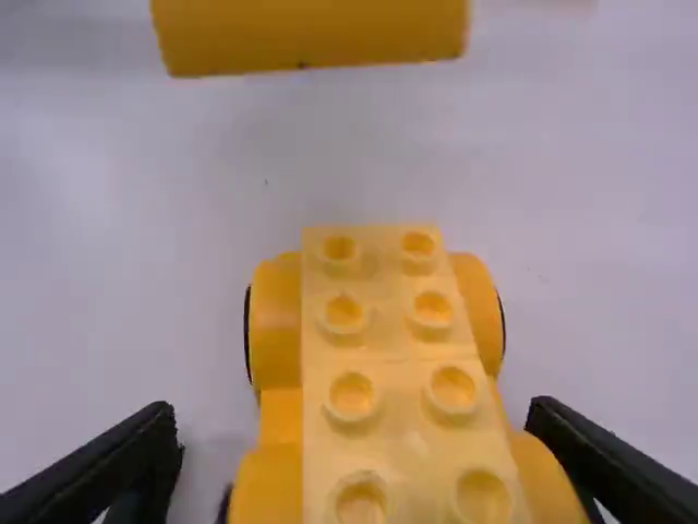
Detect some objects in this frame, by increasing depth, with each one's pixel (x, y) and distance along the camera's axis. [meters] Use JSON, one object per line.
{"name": "yellow block", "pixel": [402, 425], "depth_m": 0.068}
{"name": "yellow toy block car", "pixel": [374, 356], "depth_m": 0.076}

